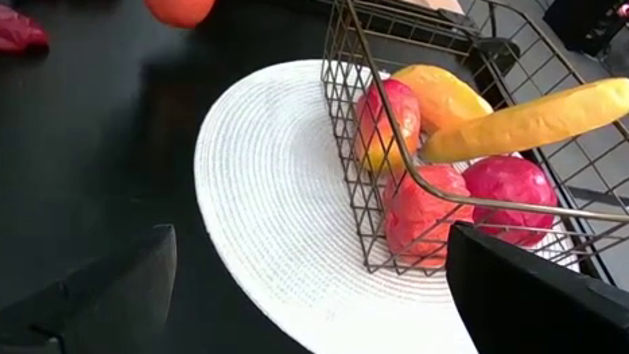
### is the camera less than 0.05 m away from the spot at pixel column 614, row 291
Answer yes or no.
no

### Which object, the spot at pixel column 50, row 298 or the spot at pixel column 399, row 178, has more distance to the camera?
the spot at pixel column 399, row 178

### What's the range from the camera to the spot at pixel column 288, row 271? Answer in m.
0.320 m

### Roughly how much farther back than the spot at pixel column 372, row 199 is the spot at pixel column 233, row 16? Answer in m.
0.124 m

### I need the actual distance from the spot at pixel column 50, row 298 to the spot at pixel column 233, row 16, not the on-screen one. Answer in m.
0.504 m

